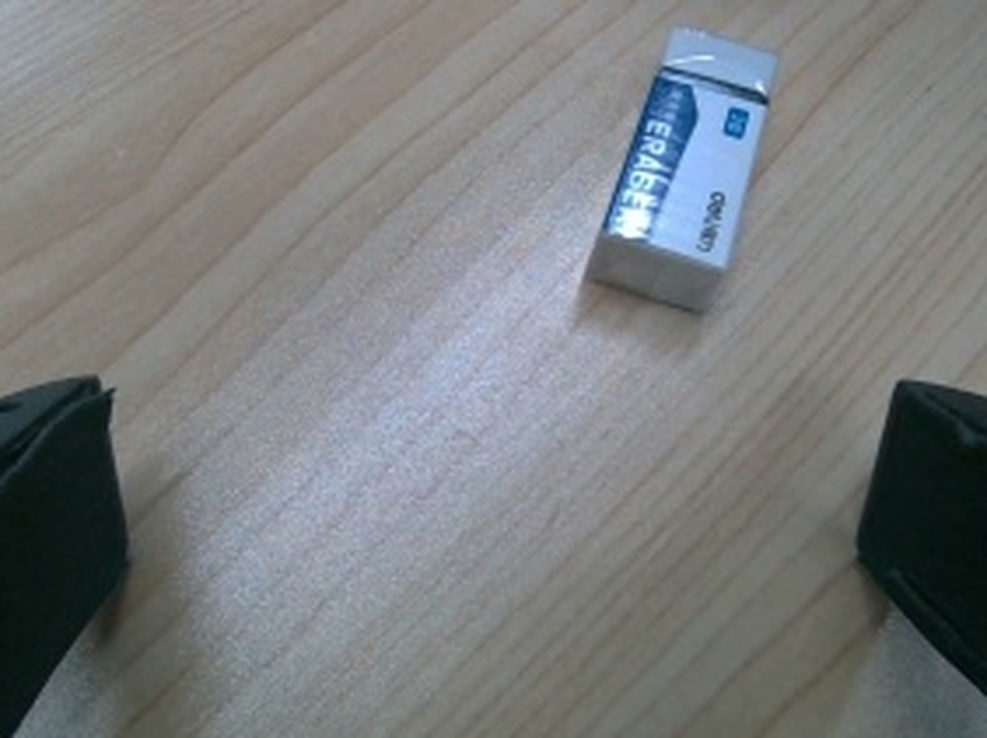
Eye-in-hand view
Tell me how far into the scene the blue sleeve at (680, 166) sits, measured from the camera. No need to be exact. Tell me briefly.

The z-distance from the camera to the blue sleeve at (680, 166) is 4 inches.

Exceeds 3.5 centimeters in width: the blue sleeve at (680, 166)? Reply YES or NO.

NO.

